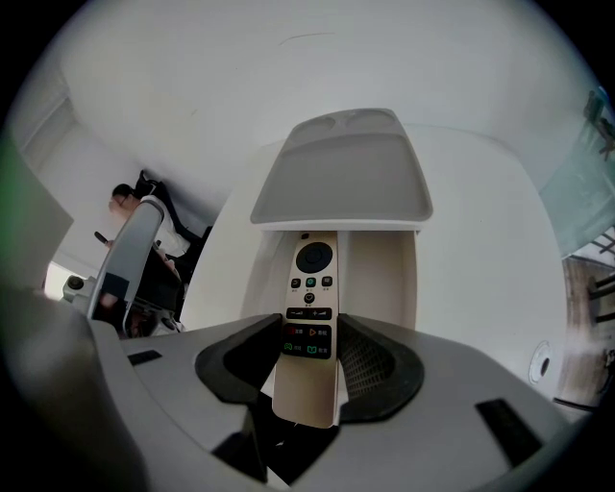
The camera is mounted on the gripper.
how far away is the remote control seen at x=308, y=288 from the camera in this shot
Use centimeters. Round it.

Maybe 10 cm.

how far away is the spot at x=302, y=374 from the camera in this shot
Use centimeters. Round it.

Maybe 8 cm.

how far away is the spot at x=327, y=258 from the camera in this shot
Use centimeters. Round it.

Maybe 11 cm.

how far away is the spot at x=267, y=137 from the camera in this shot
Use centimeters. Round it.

Maybe 42 cm.

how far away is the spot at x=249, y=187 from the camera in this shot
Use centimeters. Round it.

Maybe 37 cm.

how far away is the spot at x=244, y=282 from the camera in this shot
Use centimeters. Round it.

Maybe 25 cm.

